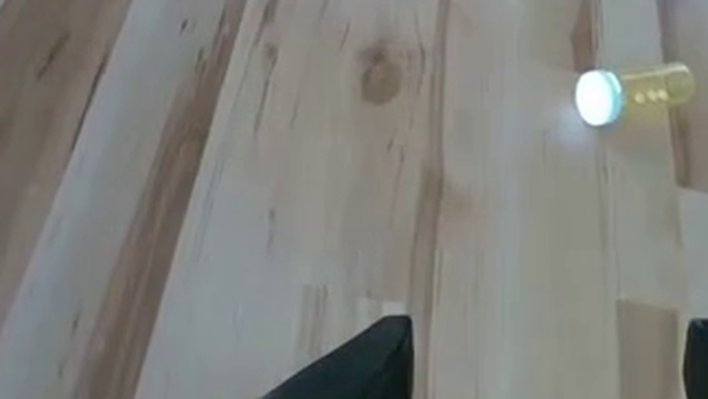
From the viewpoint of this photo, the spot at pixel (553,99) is 35.3cm away.
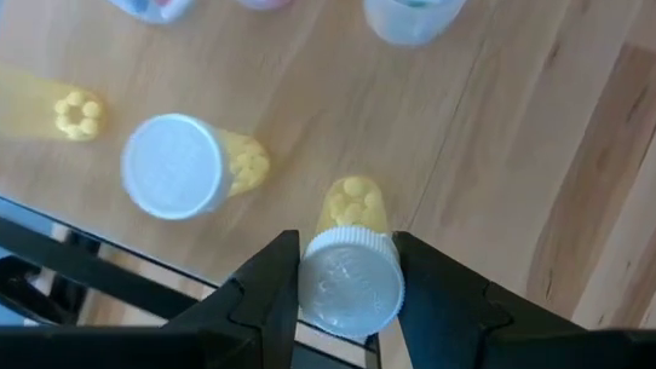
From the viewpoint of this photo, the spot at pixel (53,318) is 30.0cm away.
